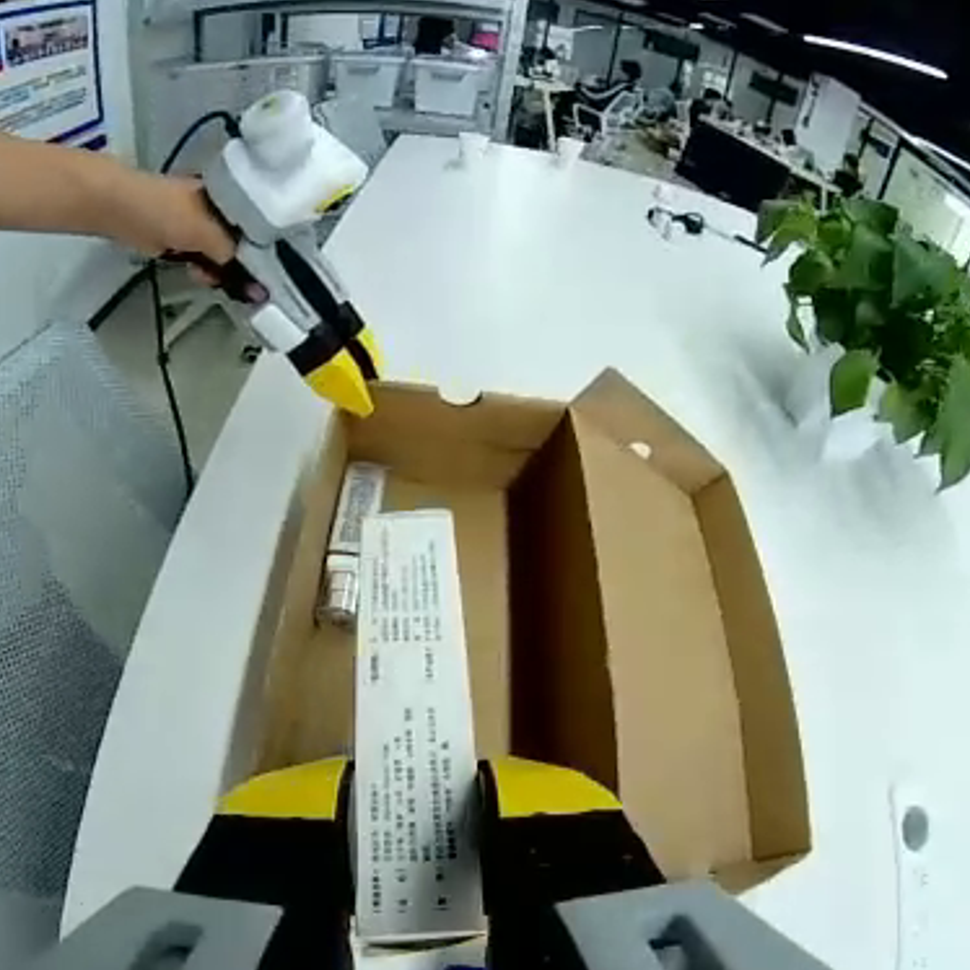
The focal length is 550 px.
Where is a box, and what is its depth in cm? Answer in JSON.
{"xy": [649, 610], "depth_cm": 28.4}
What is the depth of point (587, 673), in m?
0.255
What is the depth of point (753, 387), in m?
0.570
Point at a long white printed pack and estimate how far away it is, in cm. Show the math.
Position in the image: (416, 688)
Endpoints: (357, 730), (474, 727)
Size in the image = sqrt((474 - 357)**2 + (730 - 727)**2) = 117 px
Physical size ~ 2.6 cm
Distance from the camera = focal length * physical size / size in the image = 550 * 2.6 / 117 = 12.2 cm
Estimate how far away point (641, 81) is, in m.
4.149
